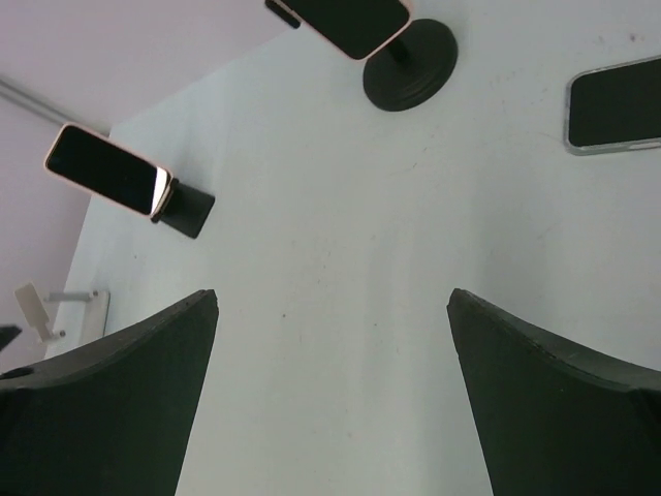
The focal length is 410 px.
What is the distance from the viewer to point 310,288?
0.438 m

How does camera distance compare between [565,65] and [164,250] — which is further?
[164,250]

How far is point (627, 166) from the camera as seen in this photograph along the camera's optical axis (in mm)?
302

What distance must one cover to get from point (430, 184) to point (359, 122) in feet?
0.438

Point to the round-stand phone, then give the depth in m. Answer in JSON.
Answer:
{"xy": [356, 21], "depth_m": 0.348}

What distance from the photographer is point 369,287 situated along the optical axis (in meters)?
0.397

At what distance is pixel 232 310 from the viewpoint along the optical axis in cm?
49.6

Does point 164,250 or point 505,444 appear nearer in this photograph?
point 505,444

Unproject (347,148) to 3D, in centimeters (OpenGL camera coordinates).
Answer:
(1.4, 12.0, -47.3)

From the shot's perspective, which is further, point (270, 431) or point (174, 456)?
point (270, 431)

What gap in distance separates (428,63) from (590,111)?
0.171 meters

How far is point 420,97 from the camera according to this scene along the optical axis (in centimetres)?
42.7

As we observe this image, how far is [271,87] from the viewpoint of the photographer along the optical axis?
601mm

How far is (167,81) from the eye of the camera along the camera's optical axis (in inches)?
29.35

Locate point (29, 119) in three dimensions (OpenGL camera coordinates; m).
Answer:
(-0.625, 0.270, -0.816)

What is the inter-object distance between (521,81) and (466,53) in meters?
0.076

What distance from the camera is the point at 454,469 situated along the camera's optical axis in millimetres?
304

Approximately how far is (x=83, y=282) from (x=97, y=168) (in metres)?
0.317
